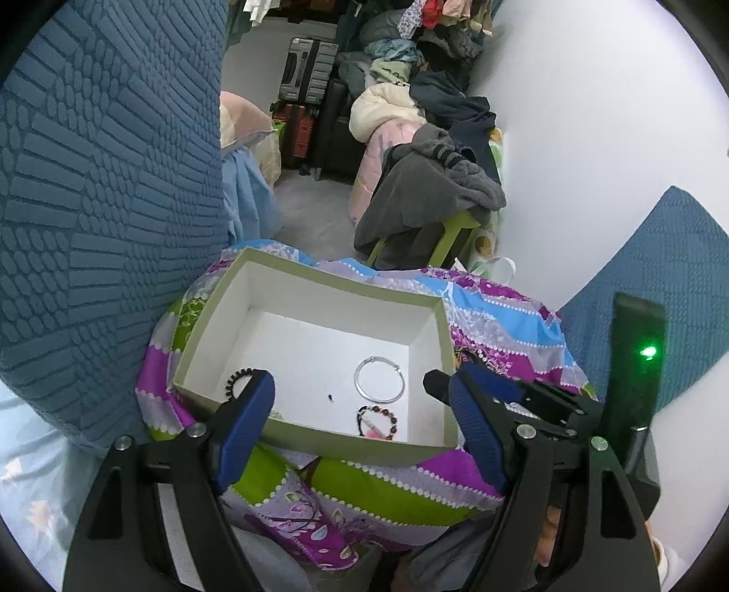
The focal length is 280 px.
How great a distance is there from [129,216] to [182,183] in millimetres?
86

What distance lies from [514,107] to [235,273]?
1.224 metres

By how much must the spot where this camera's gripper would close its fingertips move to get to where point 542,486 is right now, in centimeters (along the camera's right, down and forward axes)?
(4.7, 1.3, -8.2)

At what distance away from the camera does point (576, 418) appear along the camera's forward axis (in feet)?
0.423

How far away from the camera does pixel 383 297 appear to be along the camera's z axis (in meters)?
0.321

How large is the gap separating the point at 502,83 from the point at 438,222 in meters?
0.880

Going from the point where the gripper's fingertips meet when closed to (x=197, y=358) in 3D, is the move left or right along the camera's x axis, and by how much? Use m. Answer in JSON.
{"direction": "left", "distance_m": 0.149}

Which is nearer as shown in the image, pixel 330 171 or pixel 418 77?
pixel 418 77

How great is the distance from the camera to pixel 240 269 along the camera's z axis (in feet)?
0.969

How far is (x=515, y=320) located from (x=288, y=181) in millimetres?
1404

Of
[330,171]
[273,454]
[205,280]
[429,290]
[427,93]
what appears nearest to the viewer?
[273,454]

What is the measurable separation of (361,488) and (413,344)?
0.201 meters

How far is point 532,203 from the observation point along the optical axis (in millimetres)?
768

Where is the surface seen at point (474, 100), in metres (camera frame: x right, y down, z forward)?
(0.501, -0.881, 0.927)

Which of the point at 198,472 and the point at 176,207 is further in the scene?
the point at 176,207

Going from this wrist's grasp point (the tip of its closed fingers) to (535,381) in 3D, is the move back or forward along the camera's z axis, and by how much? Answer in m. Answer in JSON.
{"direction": "forward", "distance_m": 0.053}

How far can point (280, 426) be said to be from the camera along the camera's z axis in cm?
19.3

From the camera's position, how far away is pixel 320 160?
145.3cm

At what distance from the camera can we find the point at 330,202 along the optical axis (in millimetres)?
1421

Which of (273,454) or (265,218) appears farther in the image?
(265,218)

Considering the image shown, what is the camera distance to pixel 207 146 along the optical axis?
24.9cm

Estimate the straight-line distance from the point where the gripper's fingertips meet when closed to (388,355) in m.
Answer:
0.255

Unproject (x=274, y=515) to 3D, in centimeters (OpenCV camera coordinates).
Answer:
(-7.6, 18.8, 18.3)

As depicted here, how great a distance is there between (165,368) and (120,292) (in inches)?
3.15

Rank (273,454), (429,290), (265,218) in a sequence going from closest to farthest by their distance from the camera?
(273,454)
(429,290)
(265,218)

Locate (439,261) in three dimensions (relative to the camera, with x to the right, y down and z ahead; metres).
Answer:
(0.255, -0.127, 0.879)

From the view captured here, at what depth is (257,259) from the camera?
0.306 meters
